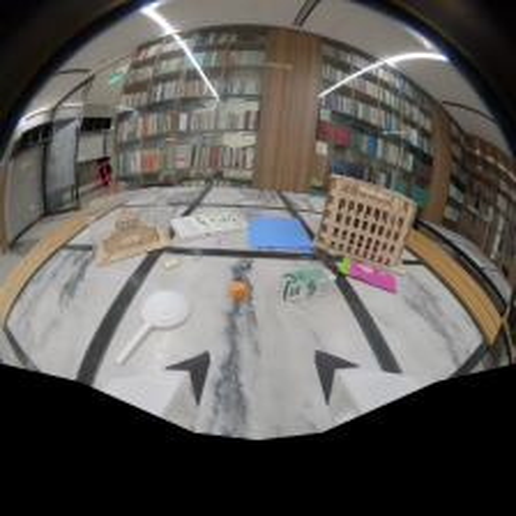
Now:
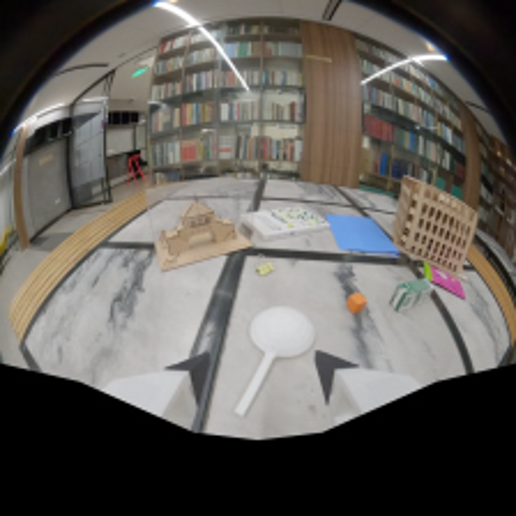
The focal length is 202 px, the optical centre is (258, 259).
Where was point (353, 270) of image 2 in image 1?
[252, 264]
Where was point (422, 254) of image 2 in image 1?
[344, 249]
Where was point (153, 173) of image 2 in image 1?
[115, 182]
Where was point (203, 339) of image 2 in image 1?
[112, 312]
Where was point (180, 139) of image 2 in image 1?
[141, 148]
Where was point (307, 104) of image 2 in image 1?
[262, 113]
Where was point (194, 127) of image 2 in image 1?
[155, 137]
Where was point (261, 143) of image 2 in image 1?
[215, 152]
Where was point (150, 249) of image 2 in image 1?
[94, 250]
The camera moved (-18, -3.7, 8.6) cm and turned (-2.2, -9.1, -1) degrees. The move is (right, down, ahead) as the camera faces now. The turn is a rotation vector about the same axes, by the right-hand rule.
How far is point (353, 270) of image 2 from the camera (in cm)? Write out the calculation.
Match in image 1: (252, 264)
Lens distortion: too large to triangulate
Depth by eye ~ 50.5 cm
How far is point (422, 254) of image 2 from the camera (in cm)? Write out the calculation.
Match in image 1: (344, 249)
Lens distortion: too large to triangulate
Depth by eye ~ 56.1 cm
